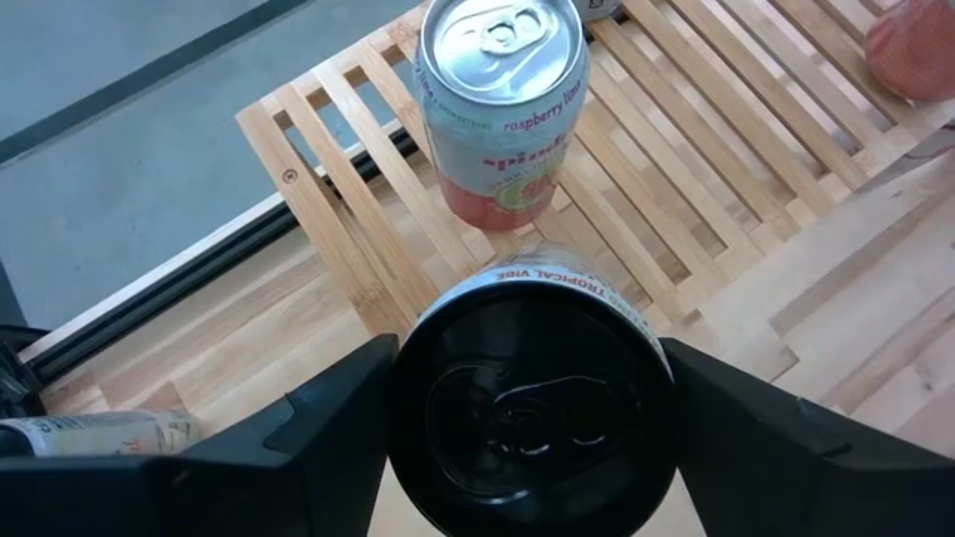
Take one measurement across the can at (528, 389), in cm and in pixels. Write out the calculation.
Real size ≈ 5.4 cm
Opposite edges: (390, 389), (673, 389)
Apparent size = 673 - 390 = 283 px
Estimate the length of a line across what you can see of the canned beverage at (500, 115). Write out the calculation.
Real size ≈ 5.6 cm
Opposite edges: (424, 115), (578, 115)
Apparent size = 578 - 424 = 154 px
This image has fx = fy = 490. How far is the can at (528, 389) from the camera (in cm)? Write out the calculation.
Distance from the camera = focal length · real size / apparent size = 490 · 5.4 / 283 = 9.3 cm
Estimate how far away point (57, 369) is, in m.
0.415
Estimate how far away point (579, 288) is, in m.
0.089
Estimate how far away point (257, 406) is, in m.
0.415
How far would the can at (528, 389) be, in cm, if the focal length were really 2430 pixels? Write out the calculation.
Distance from the camera = focal length · real size / apparent size = 2430 · 5.4 / 283 = 46.4 cm
